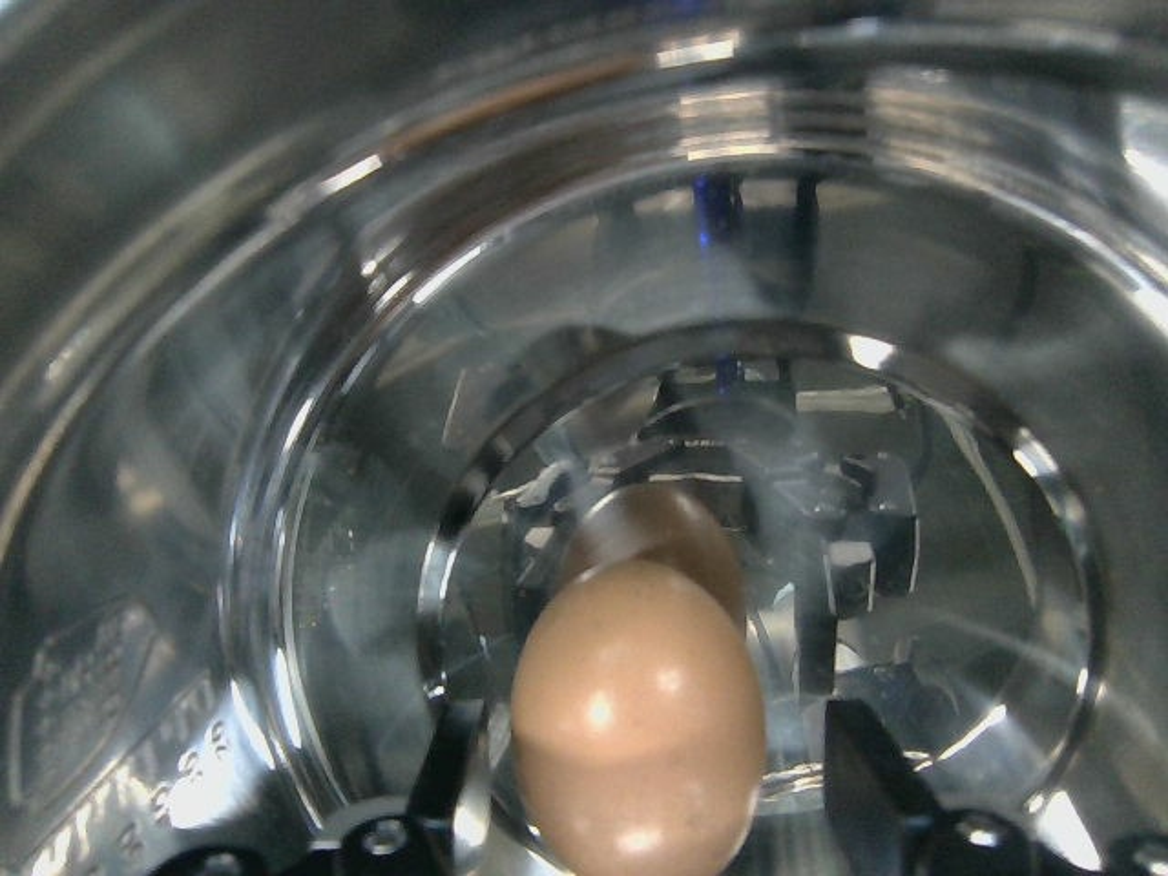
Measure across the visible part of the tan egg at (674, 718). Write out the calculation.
Physical size ~ 4.0 cm
Endpoints: (511, 718), (763, 718)
Size in pixels = 763 - 511 = 252 px
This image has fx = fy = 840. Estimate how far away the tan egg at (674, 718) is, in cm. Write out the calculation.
Depth = focal length * physical size / size in pixels = 840 * 4.0 / 252 = 13.3 cm
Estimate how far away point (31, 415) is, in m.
0.11
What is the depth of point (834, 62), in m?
0.13
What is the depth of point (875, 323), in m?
0.16
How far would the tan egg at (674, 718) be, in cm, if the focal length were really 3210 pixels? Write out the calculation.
Depth = focal length * physical size / size in pixels = 3210 * 4.0 / 252 = 51.0 cm
